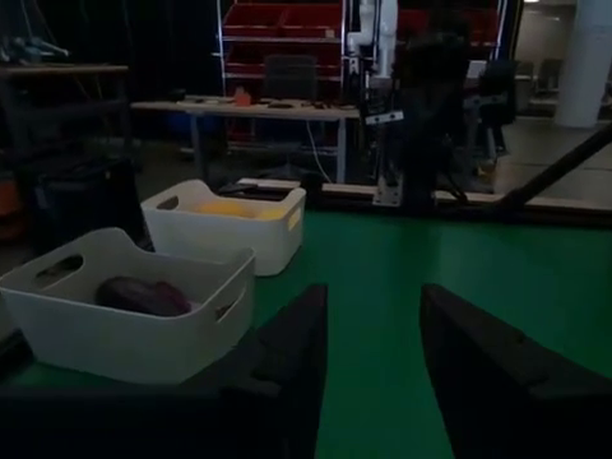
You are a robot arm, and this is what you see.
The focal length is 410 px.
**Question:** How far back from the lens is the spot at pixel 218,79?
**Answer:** 3.82 m.

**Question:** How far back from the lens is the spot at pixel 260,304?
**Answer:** 0.48 m.

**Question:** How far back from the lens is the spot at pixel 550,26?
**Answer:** 3.48 m.

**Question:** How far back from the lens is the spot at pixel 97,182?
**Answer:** 2.24 m.

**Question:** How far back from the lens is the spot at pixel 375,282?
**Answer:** 0.52 m.

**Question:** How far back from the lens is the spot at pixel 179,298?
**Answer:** 0.46 m.

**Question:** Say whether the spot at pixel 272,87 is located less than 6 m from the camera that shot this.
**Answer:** Yes.

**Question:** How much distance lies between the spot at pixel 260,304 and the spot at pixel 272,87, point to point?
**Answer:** 3.16 m.

